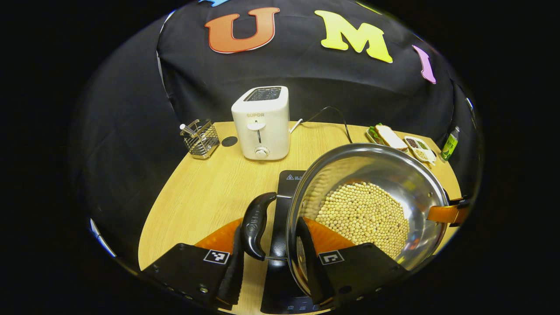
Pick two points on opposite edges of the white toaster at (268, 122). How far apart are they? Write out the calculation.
Actual size: about 12.1 cm
Edge pixels: (235, 124), (289, 122)
Size in pixels = sqrt((289 - 235)^2 + (124 - 122)^2) = 54 px
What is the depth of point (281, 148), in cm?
34.7
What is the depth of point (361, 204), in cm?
19.0
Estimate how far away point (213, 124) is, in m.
0.572
